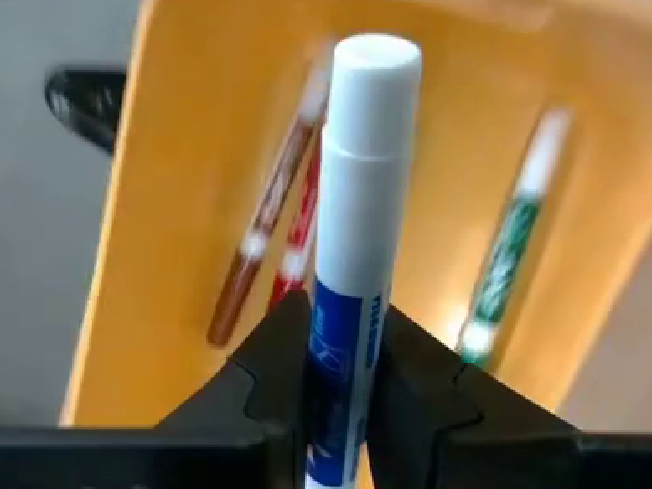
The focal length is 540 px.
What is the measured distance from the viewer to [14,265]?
4.734ft

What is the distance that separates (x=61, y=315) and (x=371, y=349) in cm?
154.0

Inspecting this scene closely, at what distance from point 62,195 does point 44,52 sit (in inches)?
13.80

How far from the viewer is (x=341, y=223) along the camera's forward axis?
0.065m

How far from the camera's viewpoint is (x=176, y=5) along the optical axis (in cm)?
13.7

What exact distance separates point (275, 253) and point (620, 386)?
0.455 ft

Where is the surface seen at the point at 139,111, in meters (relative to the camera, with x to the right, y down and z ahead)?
(-0.051, -0.037, 0.145)

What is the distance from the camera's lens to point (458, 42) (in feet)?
0.599

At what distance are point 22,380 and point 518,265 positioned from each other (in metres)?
1.681

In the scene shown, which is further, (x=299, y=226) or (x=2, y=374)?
(x=2, y=374)

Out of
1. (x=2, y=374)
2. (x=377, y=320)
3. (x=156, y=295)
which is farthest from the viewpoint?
(x=2, y=374)

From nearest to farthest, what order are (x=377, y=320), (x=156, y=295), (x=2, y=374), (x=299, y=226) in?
(x=377, y=320), (x=156, y=295), (x=299, y=226), (x=2, y=374)

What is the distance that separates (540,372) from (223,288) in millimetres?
126

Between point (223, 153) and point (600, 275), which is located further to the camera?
point (223, 153)

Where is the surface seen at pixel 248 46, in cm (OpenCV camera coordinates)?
(-2.6, -6.6, 17.6)

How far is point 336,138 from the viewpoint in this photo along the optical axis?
0.061 metres

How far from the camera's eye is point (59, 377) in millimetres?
1477

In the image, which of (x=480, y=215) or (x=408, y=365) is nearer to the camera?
(x=408, y=365)

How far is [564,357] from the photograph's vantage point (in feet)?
0.532

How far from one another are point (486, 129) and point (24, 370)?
1.666m

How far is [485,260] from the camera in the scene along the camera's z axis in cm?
20.7

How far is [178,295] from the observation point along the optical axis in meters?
0.207

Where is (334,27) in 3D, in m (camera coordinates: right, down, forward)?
(0.003, -0.075, 0.186)
